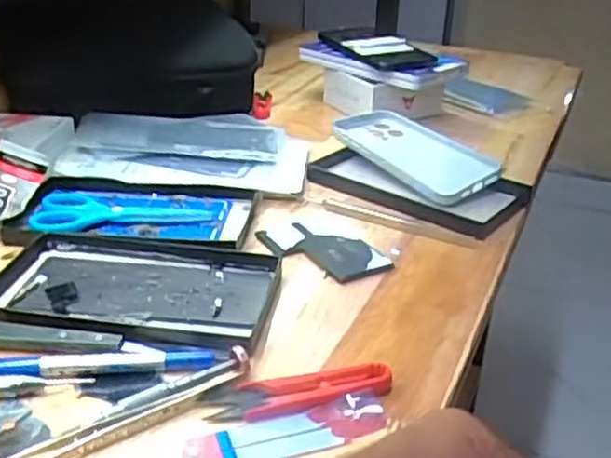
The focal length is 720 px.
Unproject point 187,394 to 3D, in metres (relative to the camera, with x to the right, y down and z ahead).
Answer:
(-0.062, 0.086, 0.379)

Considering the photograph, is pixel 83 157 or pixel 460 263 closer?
pixel 460 263

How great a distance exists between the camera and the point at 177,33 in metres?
0.694

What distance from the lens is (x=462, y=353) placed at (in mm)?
430

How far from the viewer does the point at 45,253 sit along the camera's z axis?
19.72 inches

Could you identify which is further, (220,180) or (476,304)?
(220,180)

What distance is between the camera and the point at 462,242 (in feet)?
1.799

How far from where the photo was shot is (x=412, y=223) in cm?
56.8

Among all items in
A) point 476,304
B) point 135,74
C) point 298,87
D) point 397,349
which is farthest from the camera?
point 298,87

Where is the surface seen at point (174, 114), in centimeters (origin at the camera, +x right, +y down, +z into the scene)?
(-12.9, -11.3, 71.2)

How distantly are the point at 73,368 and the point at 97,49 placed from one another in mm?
364

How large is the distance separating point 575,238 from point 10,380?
168.7 cm

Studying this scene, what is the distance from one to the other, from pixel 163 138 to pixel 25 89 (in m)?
0.141

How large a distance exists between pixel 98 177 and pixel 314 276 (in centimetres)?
21.3

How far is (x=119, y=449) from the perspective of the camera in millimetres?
351

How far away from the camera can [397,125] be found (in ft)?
2.299

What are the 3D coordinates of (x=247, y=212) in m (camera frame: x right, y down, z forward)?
(-0.047, -0.013, 0.580)

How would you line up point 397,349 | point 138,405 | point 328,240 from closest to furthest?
1. point 138,405
2. point 397,349
3. point 328,240

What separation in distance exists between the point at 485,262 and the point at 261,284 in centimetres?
16.6

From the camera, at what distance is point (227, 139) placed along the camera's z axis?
64.9 centimetres

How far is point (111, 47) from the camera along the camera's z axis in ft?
2.180

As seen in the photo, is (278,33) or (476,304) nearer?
(476,304)

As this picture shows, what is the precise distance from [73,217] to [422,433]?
0.400 meters
